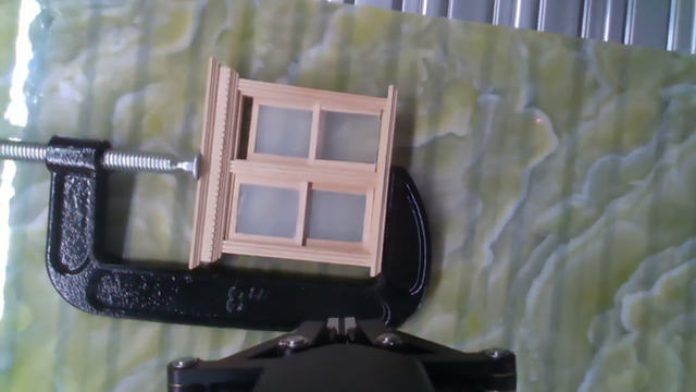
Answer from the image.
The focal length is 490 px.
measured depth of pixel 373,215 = 37.6 cm.
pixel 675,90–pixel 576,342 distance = 22.6 cm.
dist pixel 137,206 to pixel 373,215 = 18.1 cm.
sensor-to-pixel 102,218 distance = 37.0 cm.
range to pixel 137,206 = 37.8 cm.
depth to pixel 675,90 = 41.3 cm.
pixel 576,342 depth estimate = 40.7 cm.
